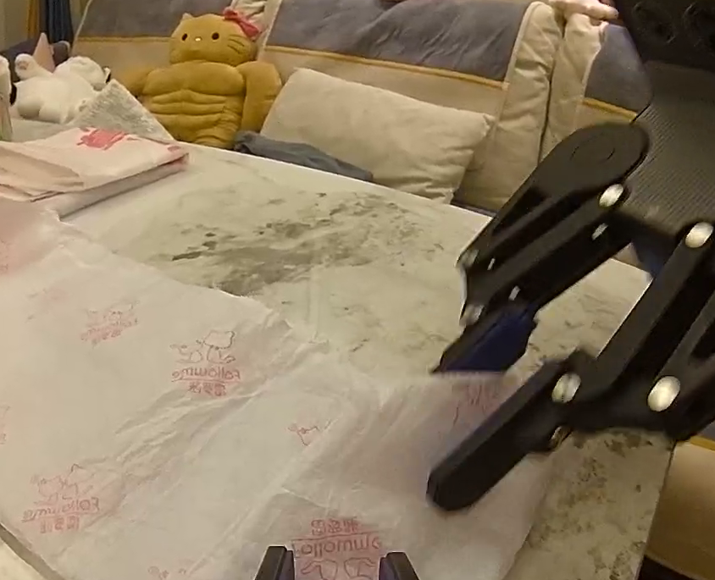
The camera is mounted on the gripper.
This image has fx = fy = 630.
Going by depth from the camera, is the point at (x=527, y=144) the nearer one relative to the white shopping bag @ (x=135, y=406)?
A. Yes
B. No
B.
Guess how far the marble table @ (x=339, y=254) is from the lens.
A. 23.3 centimeters
B. 35.5 centimeters
B.
From this vantage point, how far off is the sofa @ (x=424, y=51)?
A. 646.3 centimeters
B. 1383.1 centimeters
C. 302.0 centimeters
D. 141.1 centimeters
D.
Given the point at (x=302, y=8) and the point at (x=424, y=142), return the one closer to the camera.
A. the point at (x=424, y=142)
B. the point at (x=302, y=8)
A.
depth from camera for the point at (x=627, y=362)
A. 7.9 centimeters
B. 29.2 centimeters
C. 15.2 centimeters
C.
